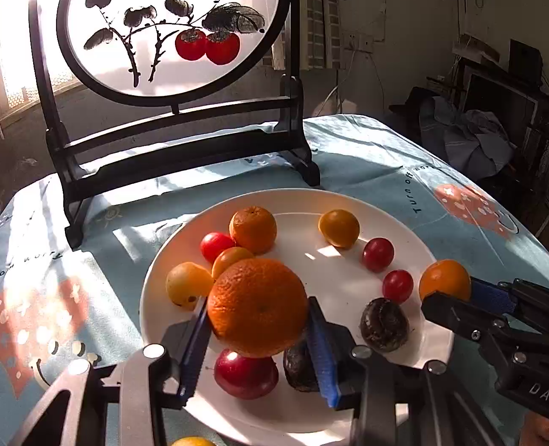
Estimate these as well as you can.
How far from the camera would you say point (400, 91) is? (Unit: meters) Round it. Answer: 1.09
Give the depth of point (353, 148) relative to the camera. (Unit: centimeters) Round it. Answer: 46
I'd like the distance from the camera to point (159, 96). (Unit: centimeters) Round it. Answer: 28
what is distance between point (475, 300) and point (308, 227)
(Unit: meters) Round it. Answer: 0.18
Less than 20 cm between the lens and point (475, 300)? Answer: yes
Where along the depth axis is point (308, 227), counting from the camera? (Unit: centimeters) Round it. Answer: 28
